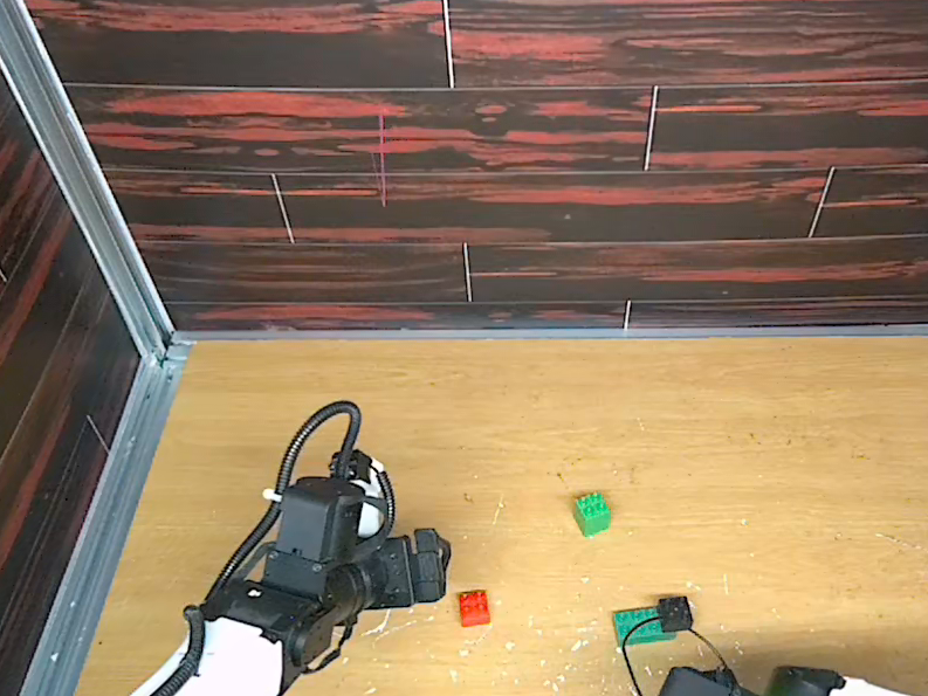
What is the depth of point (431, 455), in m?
1.098
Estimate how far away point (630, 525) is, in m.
1.026
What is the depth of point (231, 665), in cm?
60.0
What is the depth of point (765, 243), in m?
1.128
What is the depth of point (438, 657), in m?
0.924
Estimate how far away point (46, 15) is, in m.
0.903
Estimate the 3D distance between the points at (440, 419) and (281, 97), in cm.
43.2
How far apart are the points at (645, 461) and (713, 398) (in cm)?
15.2
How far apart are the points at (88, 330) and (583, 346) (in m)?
0.651
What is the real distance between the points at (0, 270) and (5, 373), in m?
0.109
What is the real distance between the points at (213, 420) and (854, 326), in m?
0.903
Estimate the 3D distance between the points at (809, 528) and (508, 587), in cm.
36.7
